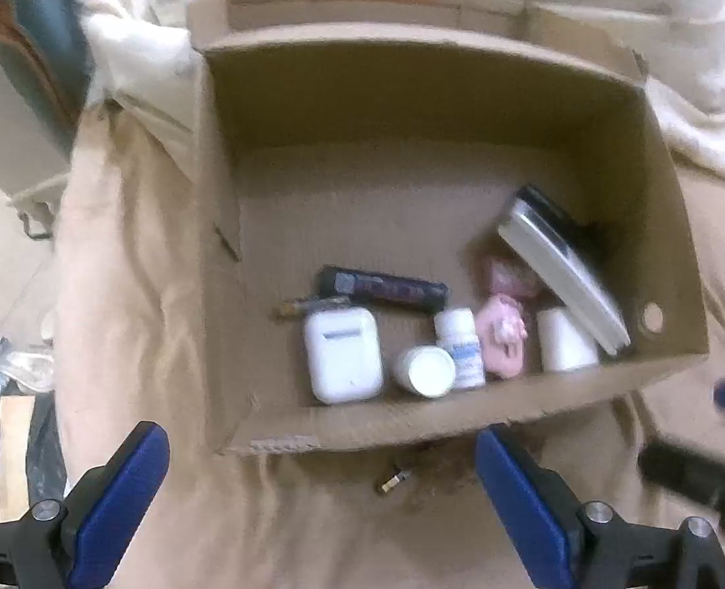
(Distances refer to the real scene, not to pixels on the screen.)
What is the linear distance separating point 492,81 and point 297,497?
27.1 cm

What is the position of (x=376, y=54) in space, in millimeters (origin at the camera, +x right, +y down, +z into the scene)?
(10, -122, 183)

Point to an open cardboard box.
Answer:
(221, 256)

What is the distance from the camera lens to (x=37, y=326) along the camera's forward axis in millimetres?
709

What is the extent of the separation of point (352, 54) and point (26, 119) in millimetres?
736

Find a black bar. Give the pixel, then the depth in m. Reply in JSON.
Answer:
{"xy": [384, 285], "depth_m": 0.249}

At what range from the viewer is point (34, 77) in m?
0.29

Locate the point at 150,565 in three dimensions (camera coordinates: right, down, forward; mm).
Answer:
(-126, 167, 185)

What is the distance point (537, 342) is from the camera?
0.26 meters

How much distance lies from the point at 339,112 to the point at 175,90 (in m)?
0.12

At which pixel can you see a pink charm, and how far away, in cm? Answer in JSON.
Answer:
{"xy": [502, 330], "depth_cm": 24.7}

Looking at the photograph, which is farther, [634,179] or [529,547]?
[634,179]

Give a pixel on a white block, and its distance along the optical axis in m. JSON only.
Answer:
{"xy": [565, 339], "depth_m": 0.247}

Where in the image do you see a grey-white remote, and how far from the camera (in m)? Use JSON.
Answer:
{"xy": [565, 271], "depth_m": 0.237}

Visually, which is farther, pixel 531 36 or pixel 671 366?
pixel 531 36

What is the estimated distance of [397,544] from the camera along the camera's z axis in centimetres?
20.7

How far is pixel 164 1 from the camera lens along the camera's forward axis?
0.26 metres

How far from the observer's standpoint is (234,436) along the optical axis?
0.518 feet

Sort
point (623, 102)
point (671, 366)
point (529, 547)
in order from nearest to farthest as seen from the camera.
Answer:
point (529, 547), point (671, 366), point (623, 102)

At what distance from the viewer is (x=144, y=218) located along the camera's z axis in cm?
28.5

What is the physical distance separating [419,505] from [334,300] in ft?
0.44

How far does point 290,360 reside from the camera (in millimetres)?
243

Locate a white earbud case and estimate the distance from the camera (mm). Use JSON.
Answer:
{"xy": [342, 354], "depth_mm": 231}
